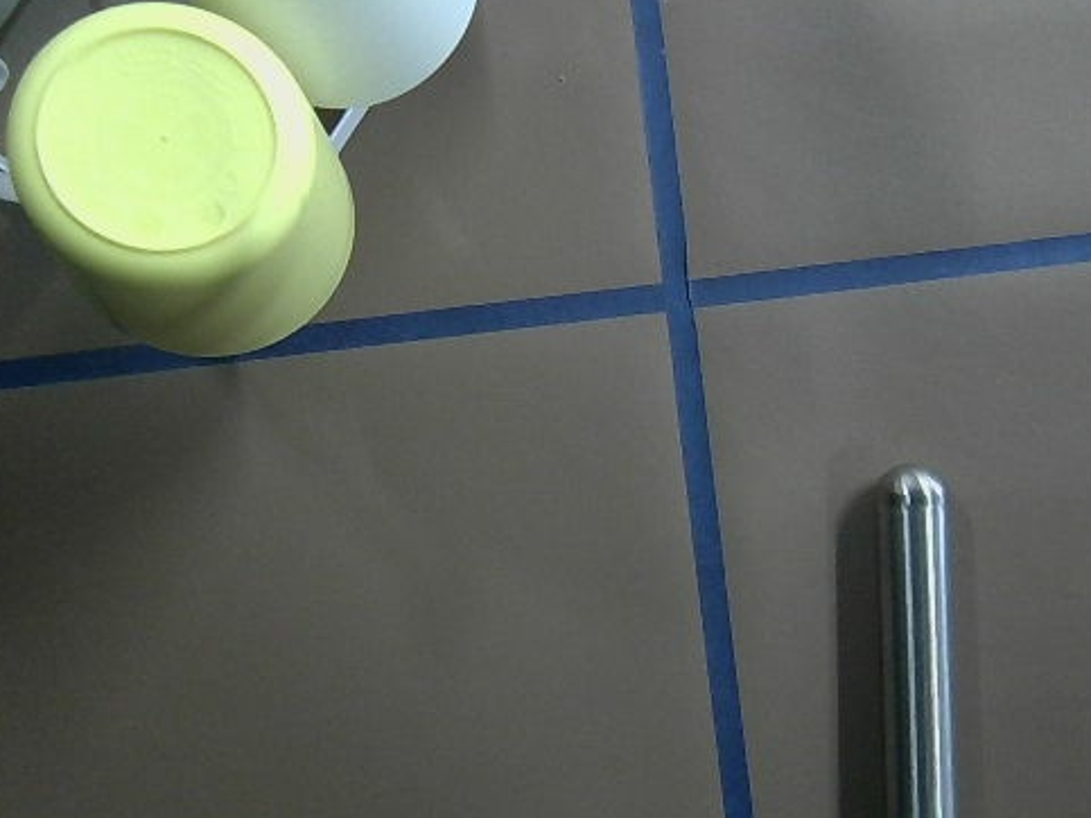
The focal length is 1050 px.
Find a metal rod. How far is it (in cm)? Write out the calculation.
Pixel: (922, 717)
Endpoints: (891, 681), (950, 679)
Span in pixels = sqrt((950 - 891)^2 + (681 - 679)^2) = 59 px
Physical span: about 1.9 cm
Depth = focal length * physical span / span in pixels = 1050 * 1.9 / 59 = 33.8 cm
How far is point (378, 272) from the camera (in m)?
0.361
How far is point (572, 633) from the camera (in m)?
0.365
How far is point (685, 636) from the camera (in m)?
0.366
